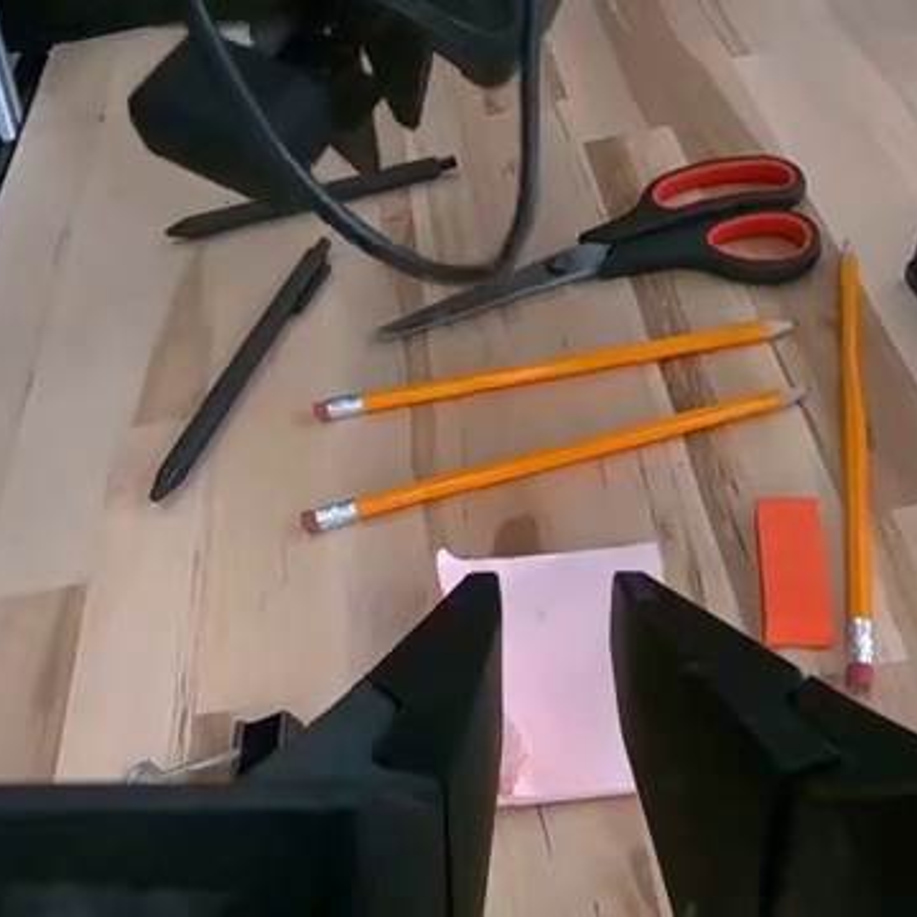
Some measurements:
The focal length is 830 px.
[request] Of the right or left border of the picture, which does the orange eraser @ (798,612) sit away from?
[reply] Left.
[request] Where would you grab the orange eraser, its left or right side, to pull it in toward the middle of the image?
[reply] Left.
